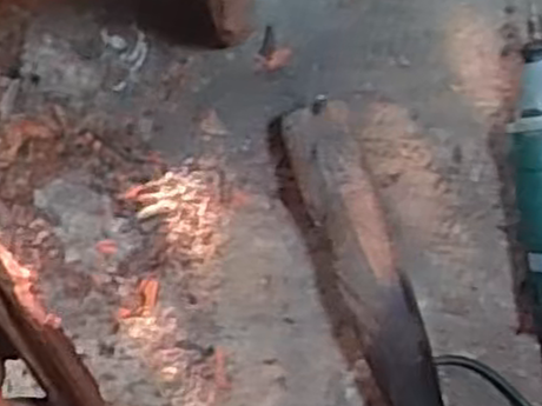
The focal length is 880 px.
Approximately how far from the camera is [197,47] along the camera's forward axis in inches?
23.85

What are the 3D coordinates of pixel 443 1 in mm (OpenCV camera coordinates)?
(120, -138, 609)

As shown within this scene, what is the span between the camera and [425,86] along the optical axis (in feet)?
1.998

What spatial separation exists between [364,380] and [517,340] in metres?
0.117

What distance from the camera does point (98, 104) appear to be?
0.605 metres

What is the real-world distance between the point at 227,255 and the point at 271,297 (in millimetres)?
43

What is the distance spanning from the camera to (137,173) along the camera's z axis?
23.83 inches

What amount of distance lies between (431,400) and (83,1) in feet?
1.168

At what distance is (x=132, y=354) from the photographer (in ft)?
2.005

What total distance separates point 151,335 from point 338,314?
0.433 ft

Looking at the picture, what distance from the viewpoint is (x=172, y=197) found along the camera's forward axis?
609 millimetres

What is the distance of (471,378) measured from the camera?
24.39 inches

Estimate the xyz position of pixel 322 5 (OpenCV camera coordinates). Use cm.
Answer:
(3.6, -13.5, 61.0)

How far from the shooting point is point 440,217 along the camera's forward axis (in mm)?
614

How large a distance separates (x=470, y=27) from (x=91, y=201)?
0.287 metres

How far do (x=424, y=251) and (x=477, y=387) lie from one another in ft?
0.353

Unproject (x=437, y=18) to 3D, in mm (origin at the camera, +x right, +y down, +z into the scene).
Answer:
(116, -127, 609)

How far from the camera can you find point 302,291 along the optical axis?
0.620 m
